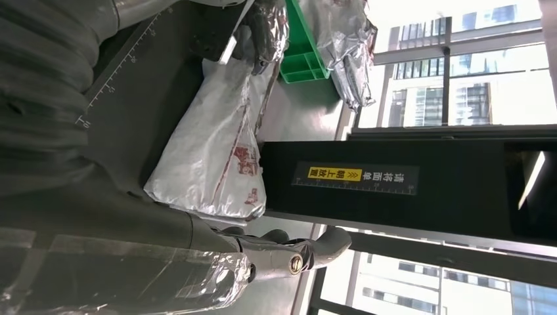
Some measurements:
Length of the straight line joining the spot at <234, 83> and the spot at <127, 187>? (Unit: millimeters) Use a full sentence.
Measured point to point, the spot at <234, 83> and the spot at <127, 187> are 219 mm apart.
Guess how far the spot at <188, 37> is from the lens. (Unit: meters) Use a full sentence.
The spot at <188, 37> is at a depth of 0.424 m.
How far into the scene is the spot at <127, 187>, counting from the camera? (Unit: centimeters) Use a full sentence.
From the lens, the spot at <127, 187> is about 34.4 cm away.
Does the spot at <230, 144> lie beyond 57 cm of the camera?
no
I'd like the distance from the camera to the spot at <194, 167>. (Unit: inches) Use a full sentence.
In camera coordinates, the spot at <194, 167> has a depth of 15.5 in.
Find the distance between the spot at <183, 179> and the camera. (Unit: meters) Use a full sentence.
Relative to the camera, the spot at <183, 179> sits at a depth of 0.380 m.
